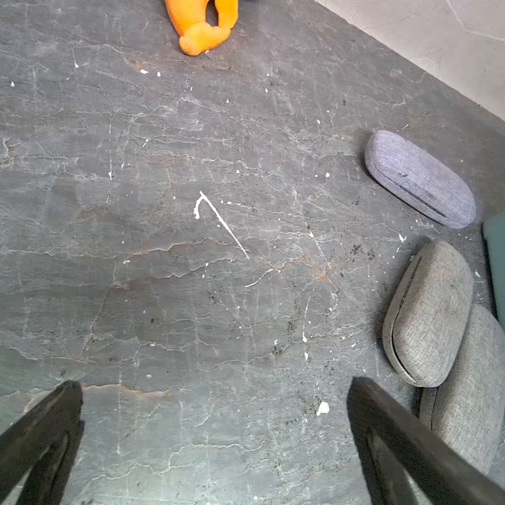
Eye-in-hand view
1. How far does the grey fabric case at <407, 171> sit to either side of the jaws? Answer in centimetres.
Approximately 21.2 centimetres to the right.
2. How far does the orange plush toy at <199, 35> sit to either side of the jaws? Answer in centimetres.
Approximately 1.7 centimetres to the left.
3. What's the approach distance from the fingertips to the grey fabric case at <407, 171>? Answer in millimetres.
250 millimetres or so.
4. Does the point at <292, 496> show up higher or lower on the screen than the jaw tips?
The point at <292, 496> is lower in the camera image.
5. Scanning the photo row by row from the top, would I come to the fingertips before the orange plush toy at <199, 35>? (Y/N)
N.
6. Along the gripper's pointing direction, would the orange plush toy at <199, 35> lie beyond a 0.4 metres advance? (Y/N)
N
